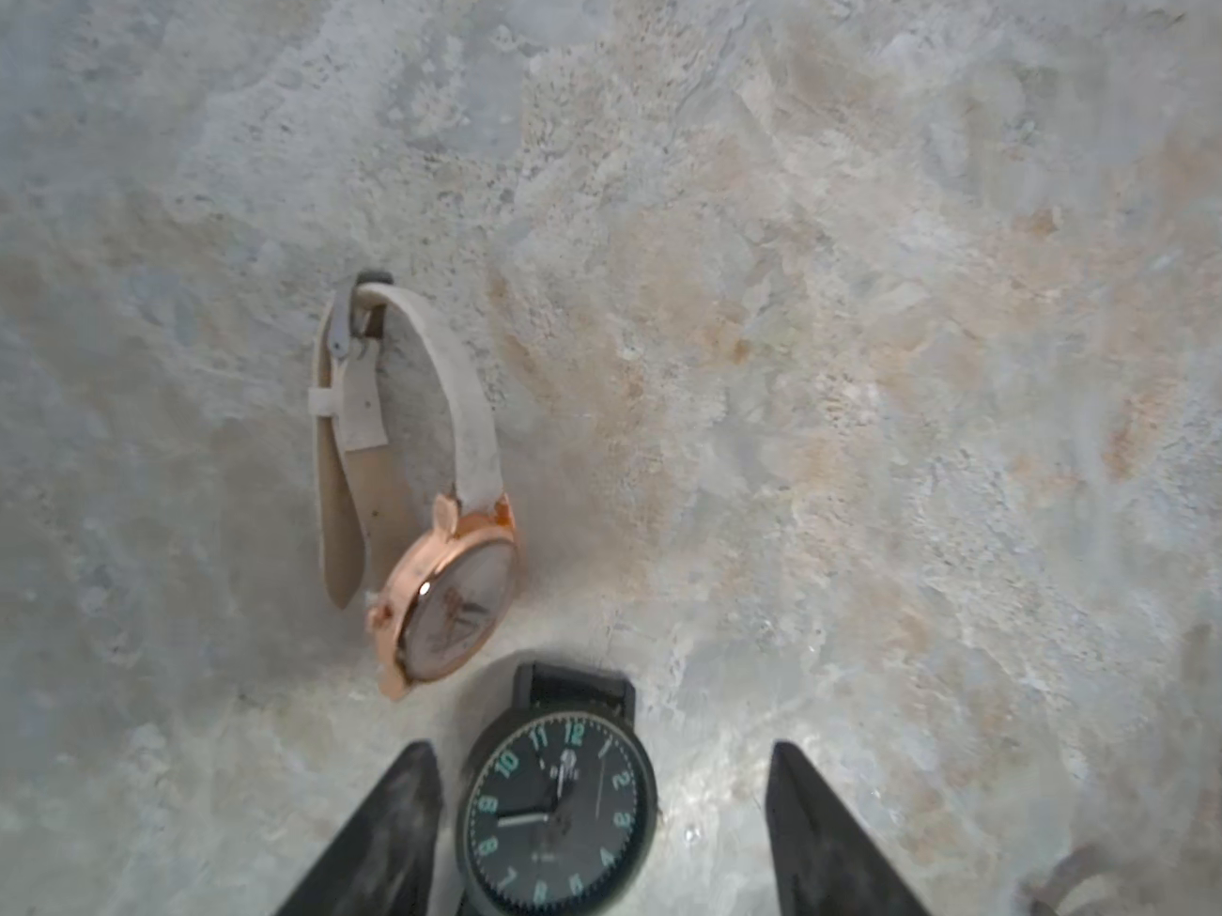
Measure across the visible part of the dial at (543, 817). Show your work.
Actual size: about 3.8 cm
Opposite edges: (470, 785), (640, 860)
Apparent size = sqrt((640 - 470)^2 + (860 - 785)^2) = 186 px
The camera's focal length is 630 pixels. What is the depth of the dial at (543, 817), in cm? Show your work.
Distance = focal length * actual size / apparent size = 630 * 3.8 / 186 = 12.9 cm
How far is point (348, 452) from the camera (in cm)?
11.3
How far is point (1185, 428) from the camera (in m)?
0.178
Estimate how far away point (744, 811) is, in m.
0.144
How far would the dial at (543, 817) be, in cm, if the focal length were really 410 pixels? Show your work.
Distance = focal length * actual size / apparent size = 410 * 3.8 / 186 = 8.4 cm
